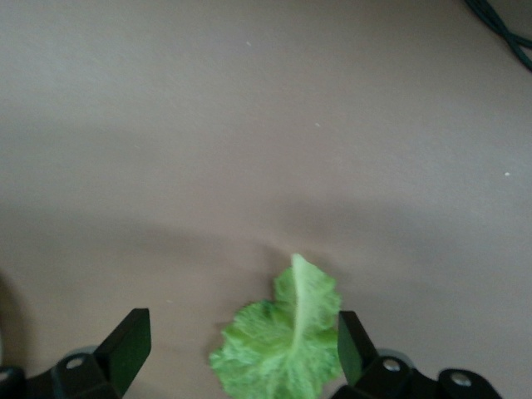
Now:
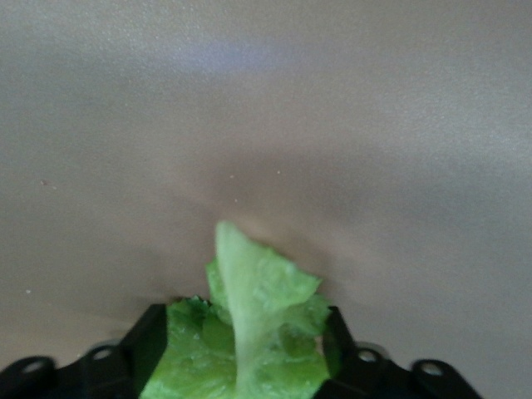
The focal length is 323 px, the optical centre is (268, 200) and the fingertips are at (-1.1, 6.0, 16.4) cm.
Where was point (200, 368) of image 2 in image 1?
[269, 340]
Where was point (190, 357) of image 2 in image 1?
[262, 334]
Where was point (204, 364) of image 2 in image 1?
[270, 338]
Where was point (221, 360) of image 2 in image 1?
[281, 334]
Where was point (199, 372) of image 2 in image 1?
[269, 342]
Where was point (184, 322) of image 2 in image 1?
[257, 315]
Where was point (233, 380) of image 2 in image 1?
[290, 343]
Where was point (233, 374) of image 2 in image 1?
[290, 340]
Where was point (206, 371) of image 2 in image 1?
[272, 341]
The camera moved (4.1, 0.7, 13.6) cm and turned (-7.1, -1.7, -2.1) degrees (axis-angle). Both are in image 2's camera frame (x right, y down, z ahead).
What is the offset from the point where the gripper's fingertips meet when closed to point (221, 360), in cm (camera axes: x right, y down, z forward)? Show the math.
In image 1: (281, 334)
Lens distortion: small
Corrected for the turn = (281, 334) rotated by (7.1, 1.7, 2.1) degrees = (286, 290)
Parallax in y = 290 - 360 = -70 px
Pixels from centre = 290 - 200 = 90 px
Depth = (focal length · move down - pixels from centre · move ahead) / parallax = (323 · 0.7 - 90 · 13.6) / (-70) = (226.1 - 1224) / (-70) = -997.9 / (-70) = 14.3 cm
Right of the camera = (x - centre x) · depth / focal length = (221 - 268) · 14.3 / 323 = -2.1 cm
Down from the camera = (y - centre y) · depth / focal length = (360 - 200) · 14.3 / 323 = 7.1 cm
Offset = (right, down, depth) - fingertips = (-2.1, 7.1, 14.3) - (-1.1, 6.0, 16.4) = (-1.0, 1.1, -2.1) cm
Between the fingers? yes
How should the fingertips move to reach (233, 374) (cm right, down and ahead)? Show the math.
In image 1: (290, 340)
Lens distortion: small
Corrected for the turn = (290, 340) rotated by (7.1, 1.7, 2.1) degrees = (294, 296)
Parallax in y = 296 - 374 = -78 px
Pixels from centre = 296 - 200 = 96 px
Depth = (focal length · move down - pixels from centre · move ahead) / parallax = (323 · 0.7 - 96 · 13.6) / (-78) = (226.1 - 1305.6) / (-78) = -1079.5 / (-78) = 13.8 cm
Right of the camera = (x - centre x) · depth / focal length = (233 - 268) · 13.8 / 323 = -1.5 cm
Down from the camera = (y - centre y) · depth / focal length = (374 - 200) · 13.8 / 323 = 7.4 cm
Offset = (right, down, depth) - fingertips = (-1.5, 7.4, 13.8) - (-1.1, 6.0, 16.4) = (-0.4, 1.4, -2.6) cm
Between the fingers? maybe
